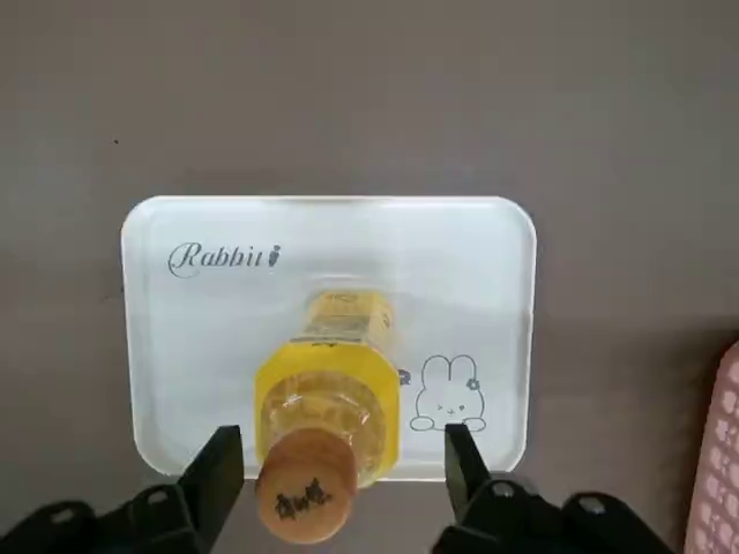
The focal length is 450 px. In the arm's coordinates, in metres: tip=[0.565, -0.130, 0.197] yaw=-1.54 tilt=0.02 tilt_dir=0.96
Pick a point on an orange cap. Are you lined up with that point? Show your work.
Orange cap: pixel (306, 484)
Where the gripper would land: (346, 435)
Error right in the picture ≈ -0.009 m
Error up in the picture ≈ -0.003 m
Picture right, in the arm's axes = (cos(yaw), sin(yaw)) = (cos(-1.54), sin(-1.54)) = (0.031, -1.000)
Picture up, in the arm's axes = (-sin(yaw), cos(yaw)) = (1.000, 0.031)
Move = error right × picture right + error up × picture up = -0.009 × (0.031, -1.000) + (-0.003) × (1.000, 0.031) = (-0.003, 0.009) m
Target = tip + move = (0.565, -0.130) + (-0.003, 0.009) = (0.562, -0.121) m
Distance to move = √((-0.003)² + 0.009²) = 0.009 m
Lined up (within 0.02 m)? 0.009 < 0.02, so yes
